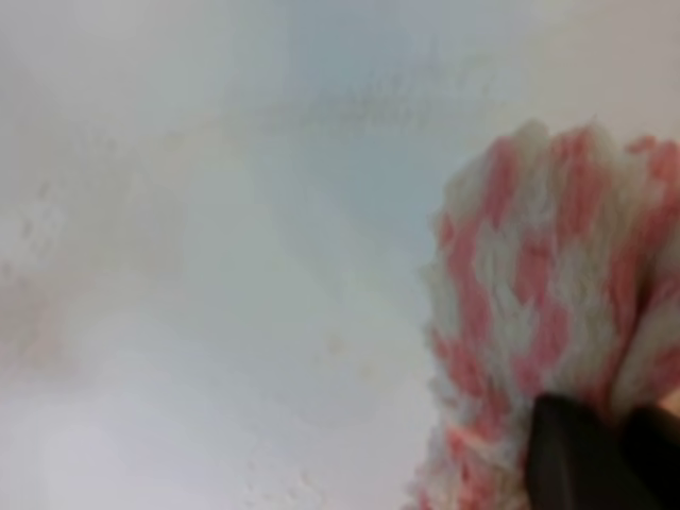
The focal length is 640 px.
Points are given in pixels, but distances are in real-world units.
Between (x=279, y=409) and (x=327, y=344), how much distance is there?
28 millimetres

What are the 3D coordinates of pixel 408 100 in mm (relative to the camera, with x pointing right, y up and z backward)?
(24, 52, -196)

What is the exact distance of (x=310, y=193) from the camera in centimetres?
20.6

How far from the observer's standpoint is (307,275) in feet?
0.685

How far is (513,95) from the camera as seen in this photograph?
0.621ft

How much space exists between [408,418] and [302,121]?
10.0cm

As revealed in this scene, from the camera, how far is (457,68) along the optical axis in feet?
0.630

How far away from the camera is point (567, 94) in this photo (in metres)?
0.186

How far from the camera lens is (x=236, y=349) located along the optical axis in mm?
217

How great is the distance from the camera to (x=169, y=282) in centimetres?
22.1

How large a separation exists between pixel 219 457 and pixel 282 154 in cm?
10.5

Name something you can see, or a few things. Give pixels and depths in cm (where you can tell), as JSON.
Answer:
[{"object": "coffee stains", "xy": [43, 308], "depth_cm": 23.5}, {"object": "fuzzy rag", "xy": [553, 308]}]

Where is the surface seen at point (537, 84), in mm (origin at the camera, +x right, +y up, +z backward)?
(60, 55, -188)

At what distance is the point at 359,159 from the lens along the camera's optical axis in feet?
0.659

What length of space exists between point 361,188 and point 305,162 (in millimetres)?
20
